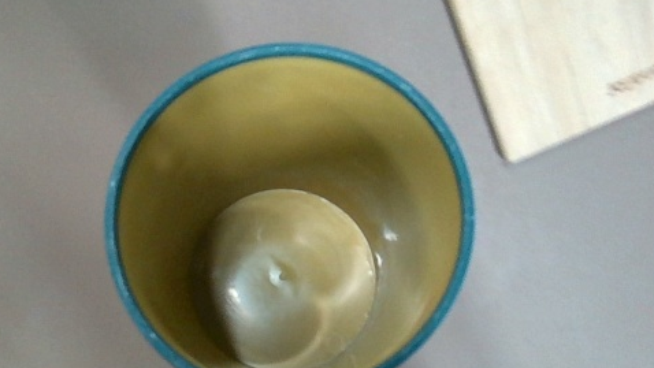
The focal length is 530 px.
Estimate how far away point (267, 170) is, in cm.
18.5
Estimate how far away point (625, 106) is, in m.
0.41
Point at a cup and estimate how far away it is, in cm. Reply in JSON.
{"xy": [290, 208], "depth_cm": 19.8}
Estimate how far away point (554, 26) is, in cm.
39.5
